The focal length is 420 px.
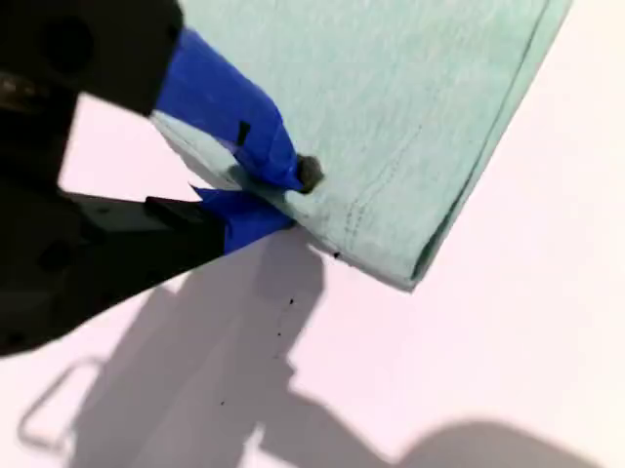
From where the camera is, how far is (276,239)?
14.2 cm

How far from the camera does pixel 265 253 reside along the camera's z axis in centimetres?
14.1

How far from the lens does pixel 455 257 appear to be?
0.115 m
